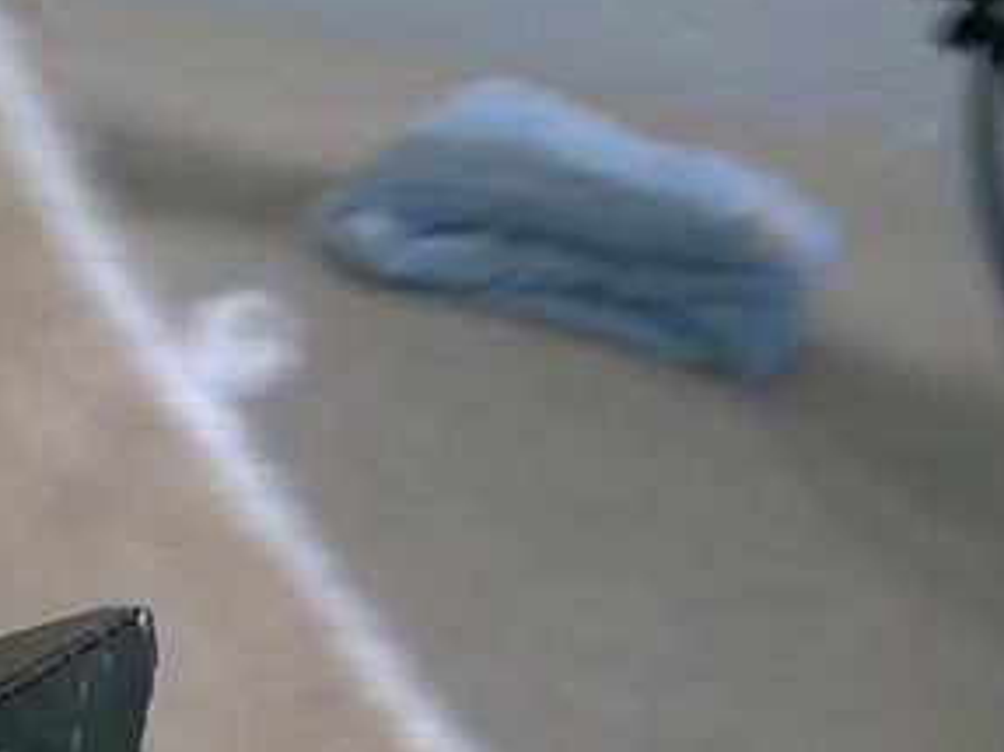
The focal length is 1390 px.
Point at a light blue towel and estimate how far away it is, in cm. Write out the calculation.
Pixel: (515, 201)
Opposite edges: (374, 163), (810, 279)
Apparent size = sqrt((810 - 374)**2 + (279 - 163)**2) = 451 px
Actual size ~ 14.1 cm
Distance = focal length * actual size / apparent size = 1390 * 14.1 / 451 = 43.5 cm
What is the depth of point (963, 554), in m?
0.345
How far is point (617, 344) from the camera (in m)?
0.417
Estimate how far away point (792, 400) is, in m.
0.405
